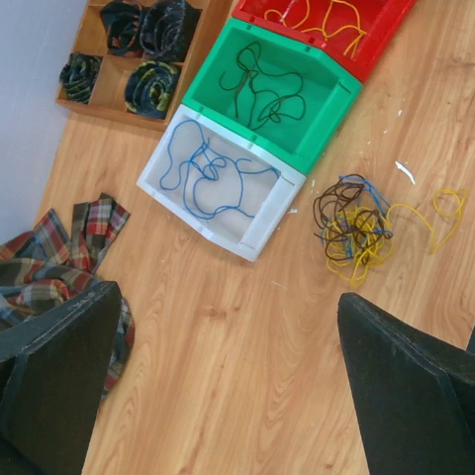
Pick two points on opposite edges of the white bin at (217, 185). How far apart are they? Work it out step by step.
True size: about 18.5 cm
Edge pixels: (157, 147), (279, 220)
Size in the image = sqrt((279 - 157)^2 + (220 - 147)^2) = 142 px
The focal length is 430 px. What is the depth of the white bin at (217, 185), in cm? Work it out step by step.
Depth = focal length * true size / size in the image = 430 * 18.5 / 142 = 56.0 cm
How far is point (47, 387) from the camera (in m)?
0.09
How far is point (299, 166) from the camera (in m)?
0.49
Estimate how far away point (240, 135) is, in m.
0.49
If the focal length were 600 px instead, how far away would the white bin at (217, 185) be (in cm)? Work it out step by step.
Depth = focal length * true size / size in the image = 600 * 18.5 / 142 = 78.2 cm
